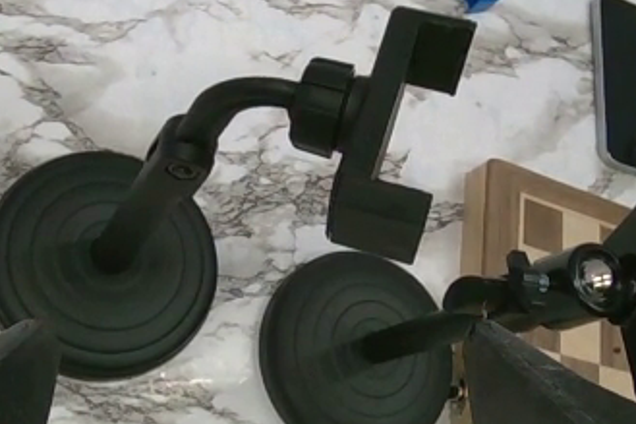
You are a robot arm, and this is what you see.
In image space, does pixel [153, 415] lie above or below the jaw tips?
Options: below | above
below
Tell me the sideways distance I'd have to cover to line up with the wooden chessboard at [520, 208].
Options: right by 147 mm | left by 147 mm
right by 147 mm
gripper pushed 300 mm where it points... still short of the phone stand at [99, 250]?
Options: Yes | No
No
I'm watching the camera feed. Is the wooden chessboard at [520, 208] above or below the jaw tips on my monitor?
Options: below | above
above
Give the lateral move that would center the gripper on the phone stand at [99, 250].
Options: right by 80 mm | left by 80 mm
left by 80 mm
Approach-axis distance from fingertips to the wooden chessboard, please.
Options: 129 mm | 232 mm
232 mm
